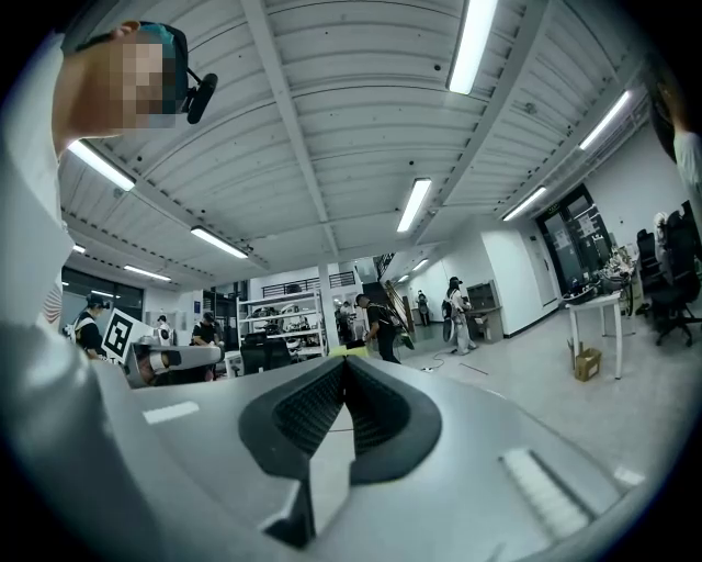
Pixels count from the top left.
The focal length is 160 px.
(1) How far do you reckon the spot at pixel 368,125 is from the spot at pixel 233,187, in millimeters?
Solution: 1874 millimeters
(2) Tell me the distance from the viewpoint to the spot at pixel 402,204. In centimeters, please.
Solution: 293.2 centimeters
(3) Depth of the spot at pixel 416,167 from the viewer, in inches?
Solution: 81.8 inches
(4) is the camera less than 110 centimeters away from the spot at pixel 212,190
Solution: no
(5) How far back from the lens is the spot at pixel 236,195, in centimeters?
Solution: 200.2 centimeters
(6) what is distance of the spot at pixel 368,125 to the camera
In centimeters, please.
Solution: 144.1 centimeters
